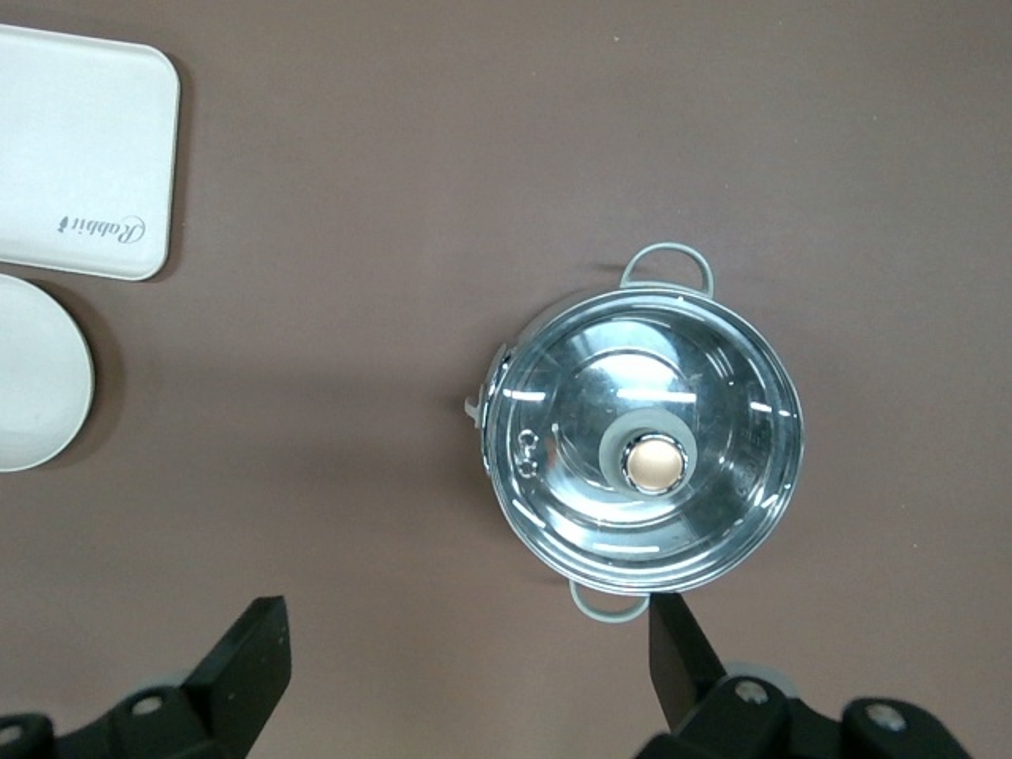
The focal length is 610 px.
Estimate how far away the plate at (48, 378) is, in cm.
61.0
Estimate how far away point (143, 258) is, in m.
0.600
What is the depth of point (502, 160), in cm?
57.7
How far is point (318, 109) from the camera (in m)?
0.579
